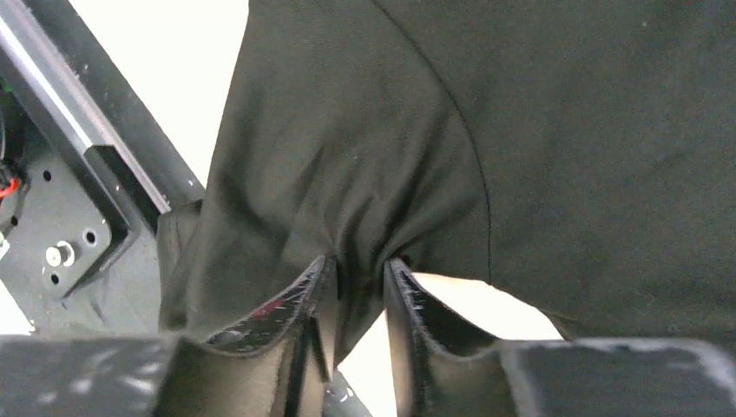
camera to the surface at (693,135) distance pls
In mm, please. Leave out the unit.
116
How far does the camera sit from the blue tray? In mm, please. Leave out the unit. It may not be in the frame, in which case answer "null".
null
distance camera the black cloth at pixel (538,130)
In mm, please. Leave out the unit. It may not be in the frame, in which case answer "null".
127
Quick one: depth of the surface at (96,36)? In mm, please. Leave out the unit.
185
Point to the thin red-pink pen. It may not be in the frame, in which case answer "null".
null
